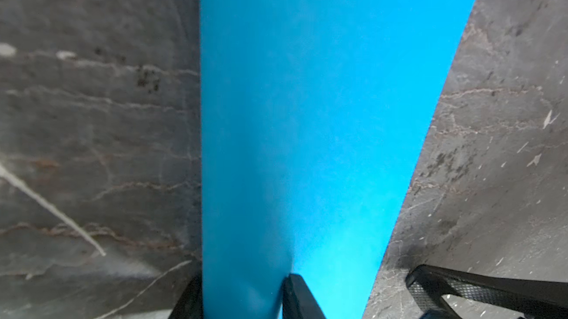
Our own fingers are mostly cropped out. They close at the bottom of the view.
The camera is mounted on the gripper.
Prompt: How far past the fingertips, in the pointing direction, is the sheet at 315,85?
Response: 0.013 metres

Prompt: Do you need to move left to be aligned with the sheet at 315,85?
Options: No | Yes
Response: No

